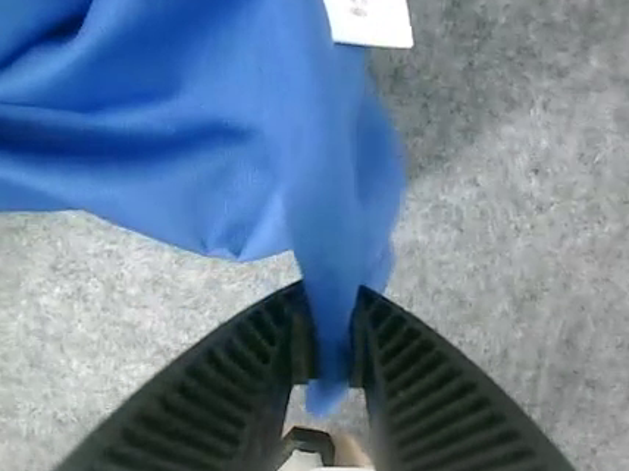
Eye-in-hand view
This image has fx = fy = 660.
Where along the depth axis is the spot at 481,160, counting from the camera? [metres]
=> Relative to the camera, the spot at 481,160 sits at a depth of 0.210 metres.
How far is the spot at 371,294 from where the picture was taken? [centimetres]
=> Relative to the camera, the spot at 371,294 sits at a depth of 13.3 centimetres.
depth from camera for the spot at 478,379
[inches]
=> The range from the camera to the spot at 478,379 is 4.0 inches.
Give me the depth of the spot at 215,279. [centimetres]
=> Relative to the camera, the spot at 215,279 sits at a depth of 23.4 centimetres.
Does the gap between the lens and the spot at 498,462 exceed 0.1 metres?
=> No
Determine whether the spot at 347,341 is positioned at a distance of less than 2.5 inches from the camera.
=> No
